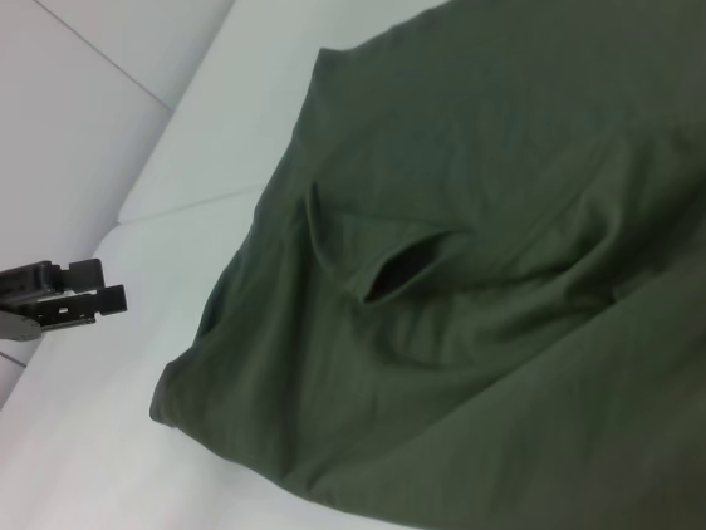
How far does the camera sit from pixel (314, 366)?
50.1 cm

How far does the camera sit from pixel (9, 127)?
92.0 cm

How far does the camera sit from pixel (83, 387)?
75.5 cm

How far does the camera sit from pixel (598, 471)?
32.5 cm

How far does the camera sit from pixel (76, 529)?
61.2 cm

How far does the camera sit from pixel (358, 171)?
59.8 cm

